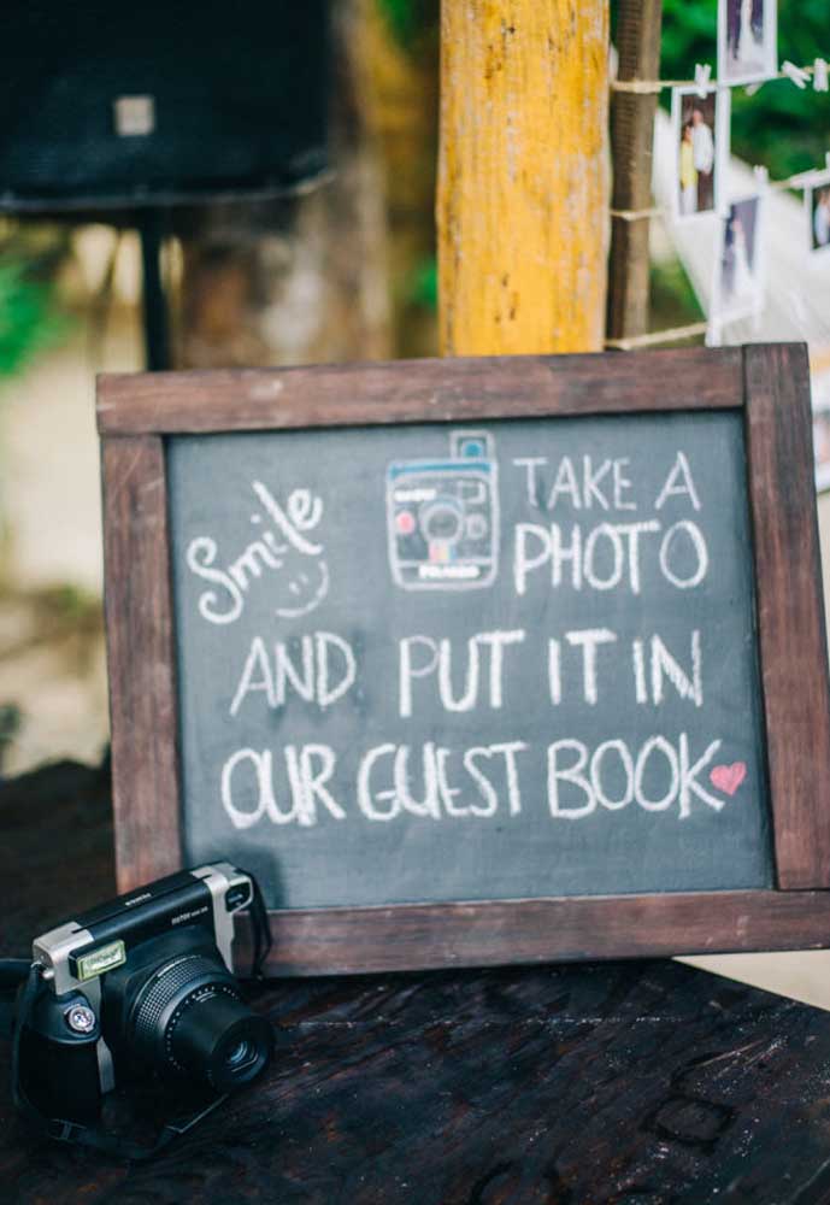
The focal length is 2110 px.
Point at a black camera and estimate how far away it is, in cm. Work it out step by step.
Pixel: (142, 997)
Edge pixels: (22, 1095), (260, 900)
Apparent span = √((260 - 22)² + (1095 - 900)²) = 308 px
Actual span ≈ 19.6 cm
Distance = focal length × actual span / apparent span = 2110 × 19.6 / 308 = 134.3 cm
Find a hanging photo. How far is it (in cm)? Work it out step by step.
Pixel: (699, 150)
Edge pixels: (694, 216), (696, 89)
Apparent span = √((696 - 694)² + (216 - 89)²) = 127 px
Actual span ≈ 10.1 cm
Distance = focal length × actual span / apparent span = 2110 × 10.1 / 127 = 167.8 cm
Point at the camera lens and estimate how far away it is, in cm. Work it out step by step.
Pixel: (200, 1024)
Edge pixels: (146, 982), (259, 1071)
Apparent span = √((259 - 146)² + (1071 - 982)²) = 144 px
Actual span ≈ 9.2 cm
Distance = focal length × actual span / apparent span = 2110 × 9.2 / 144 = 134.8 cm
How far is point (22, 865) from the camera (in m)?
1.688
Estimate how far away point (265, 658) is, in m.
1.472
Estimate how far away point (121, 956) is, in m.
1.348
